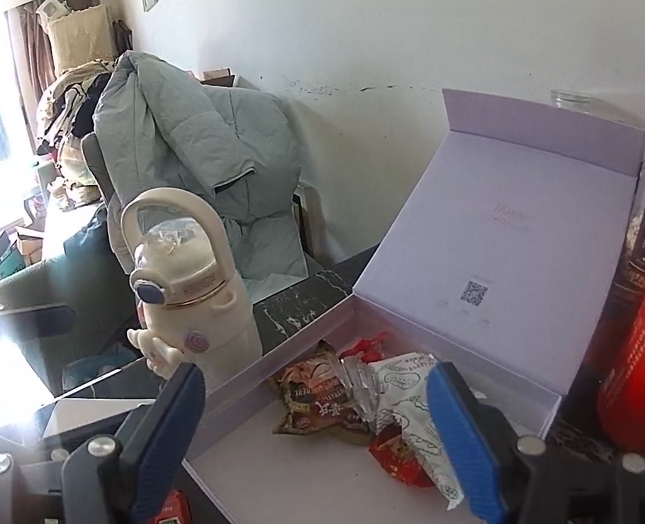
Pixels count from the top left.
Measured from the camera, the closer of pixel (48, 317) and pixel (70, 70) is pixel (48, 317).
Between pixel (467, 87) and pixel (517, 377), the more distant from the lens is pixel (467, 87).
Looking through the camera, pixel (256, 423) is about 12.8 inches away.
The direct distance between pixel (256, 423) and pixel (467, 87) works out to 21.0 inches.
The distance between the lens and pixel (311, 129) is 35.9 inches.
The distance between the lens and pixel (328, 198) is 38.3 inches.
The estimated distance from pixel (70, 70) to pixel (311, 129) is 87.3 inches.
